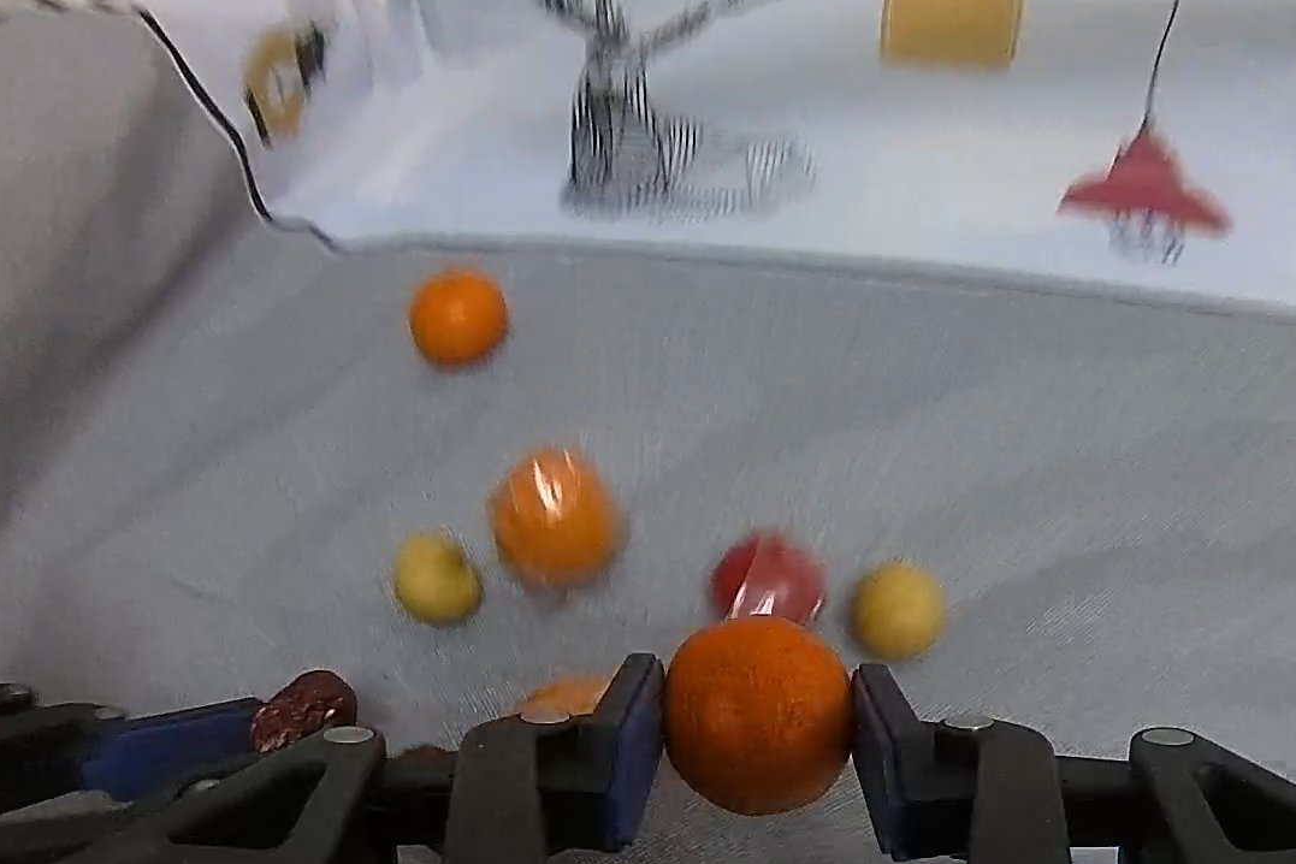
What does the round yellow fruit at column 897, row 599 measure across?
about 2.6 cm
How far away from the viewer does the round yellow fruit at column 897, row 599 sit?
about 24.0 cm
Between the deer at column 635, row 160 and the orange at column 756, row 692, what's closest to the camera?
the orange
